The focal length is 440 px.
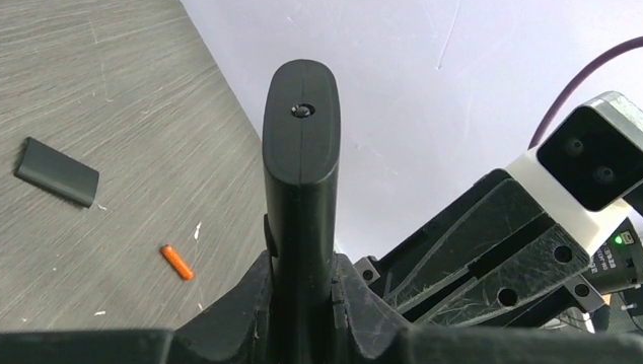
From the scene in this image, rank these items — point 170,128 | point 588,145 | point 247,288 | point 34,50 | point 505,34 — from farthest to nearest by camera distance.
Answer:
point 505,34, point 170,128, point 34,50, point 588,145, point 247,288

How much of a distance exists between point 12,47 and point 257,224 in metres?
0.36

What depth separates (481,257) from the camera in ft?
0.64

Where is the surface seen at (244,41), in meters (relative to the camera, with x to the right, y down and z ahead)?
(-0.123, -0.224, 0.708)

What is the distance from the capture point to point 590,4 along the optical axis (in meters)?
0.63

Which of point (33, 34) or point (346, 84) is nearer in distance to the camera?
point (33, 34)

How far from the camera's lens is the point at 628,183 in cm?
19.8

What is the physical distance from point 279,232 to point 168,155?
1.488ft

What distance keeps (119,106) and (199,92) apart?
174mm

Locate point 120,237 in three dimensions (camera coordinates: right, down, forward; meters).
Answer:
(-0.185, 0.051, 0.393)

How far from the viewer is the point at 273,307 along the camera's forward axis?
0.320ft

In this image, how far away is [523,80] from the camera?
2.262 ft

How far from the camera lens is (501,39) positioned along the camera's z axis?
0.67 meters

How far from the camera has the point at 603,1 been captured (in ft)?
2.07

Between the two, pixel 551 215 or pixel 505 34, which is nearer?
pixel 551 215

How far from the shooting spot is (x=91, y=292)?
1.128ft

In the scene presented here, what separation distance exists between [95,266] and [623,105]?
377mm

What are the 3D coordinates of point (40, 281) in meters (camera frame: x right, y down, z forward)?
(-0.206, 0.073, 0.309)

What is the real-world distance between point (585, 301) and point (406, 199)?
59.9 cm

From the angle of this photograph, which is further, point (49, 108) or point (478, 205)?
point (49, 108)

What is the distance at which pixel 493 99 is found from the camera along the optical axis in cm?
70.7

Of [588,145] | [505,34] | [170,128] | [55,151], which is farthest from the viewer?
[505,34]

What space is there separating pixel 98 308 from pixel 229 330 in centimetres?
32.2
